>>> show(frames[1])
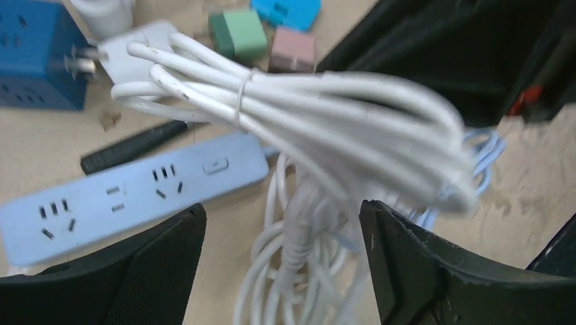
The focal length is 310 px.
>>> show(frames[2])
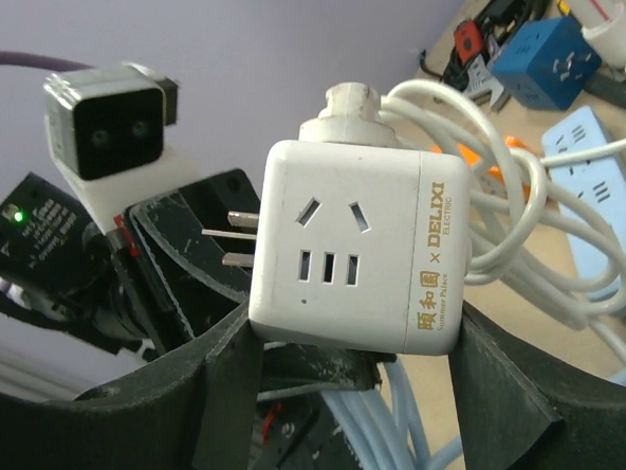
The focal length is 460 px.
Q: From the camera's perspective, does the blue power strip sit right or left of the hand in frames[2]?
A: Right.
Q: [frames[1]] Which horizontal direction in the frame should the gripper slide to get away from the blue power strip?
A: Right.
